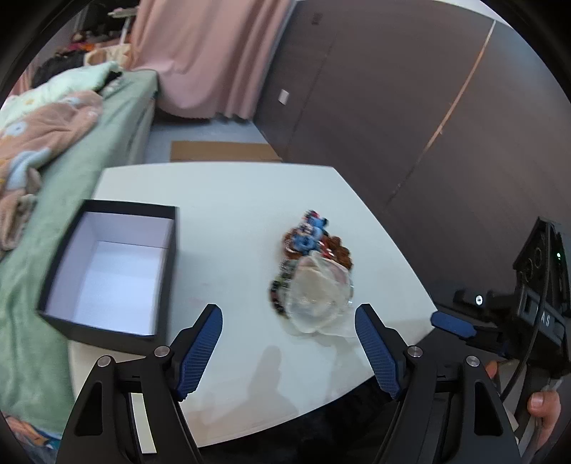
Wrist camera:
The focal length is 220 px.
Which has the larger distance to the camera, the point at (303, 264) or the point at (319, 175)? the point at (319, 175)
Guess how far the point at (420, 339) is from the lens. 22.2cm
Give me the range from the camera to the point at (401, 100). 54.8cm
